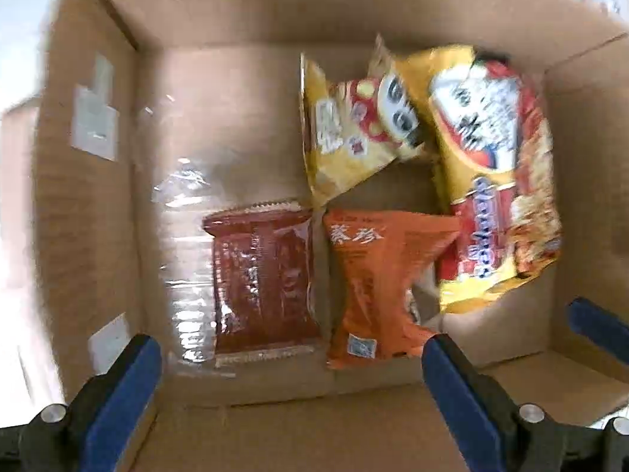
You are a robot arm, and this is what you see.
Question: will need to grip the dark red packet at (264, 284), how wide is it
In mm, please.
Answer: 55 mm.

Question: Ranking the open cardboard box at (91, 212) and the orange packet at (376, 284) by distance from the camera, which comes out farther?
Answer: The orange packet.

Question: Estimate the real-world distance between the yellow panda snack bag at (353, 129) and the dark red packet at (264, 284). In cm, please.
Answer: 9.8 cm.

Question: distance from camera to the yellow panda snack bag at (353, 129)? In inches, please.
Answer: 7.3 in.

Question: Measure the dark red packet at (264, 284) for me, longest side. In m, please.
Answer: 0.085 m.

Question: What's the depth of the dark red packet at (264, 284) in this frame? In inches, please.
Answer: 8.0 in.

